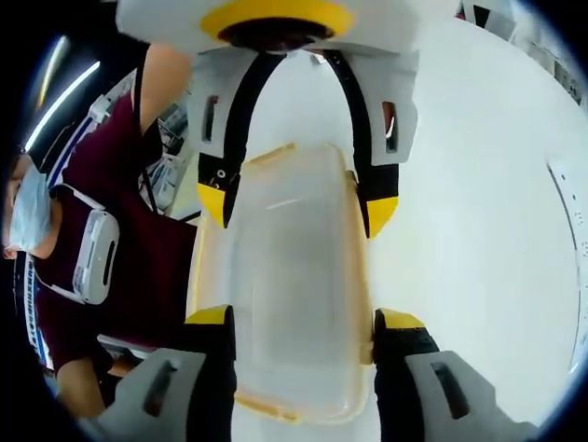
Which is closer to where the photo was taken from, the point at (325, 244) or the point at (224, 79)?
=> That's the point at (224, 79).
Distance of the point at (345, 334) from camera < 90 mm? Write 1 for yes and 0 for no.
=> 0
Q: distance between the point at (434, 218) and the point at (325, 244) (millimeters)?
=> I get 113 mm.
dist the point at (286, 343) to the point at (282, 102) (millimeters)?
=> Just about 429 mm.
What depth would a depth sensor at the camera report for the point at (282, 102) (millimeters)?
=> Estimated at 369 mm.
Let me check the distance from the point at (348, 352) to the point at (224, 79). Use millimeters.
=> They're about 209 mm apart.
